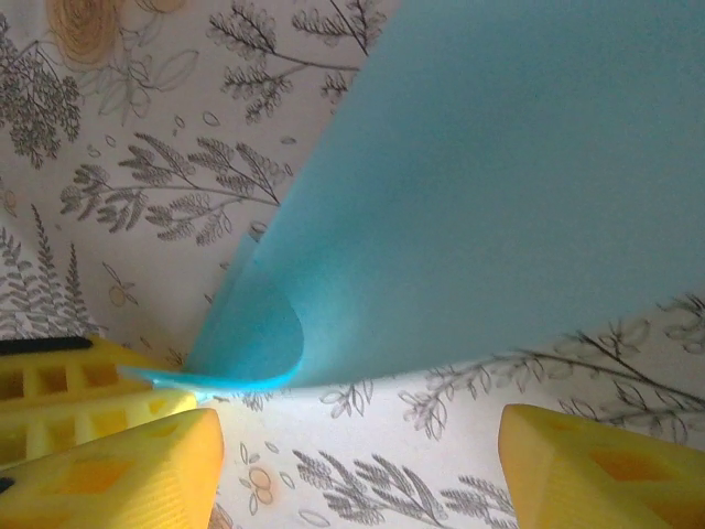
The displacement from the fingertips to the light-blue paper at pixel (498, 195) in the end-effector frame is 33 millimetres to the right, 44 millimetres up and 29 millimetres forward.
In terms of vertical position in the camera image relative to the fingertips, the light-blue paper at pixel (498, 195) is further up.
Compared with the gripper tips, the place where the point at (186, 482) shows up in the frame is lower.
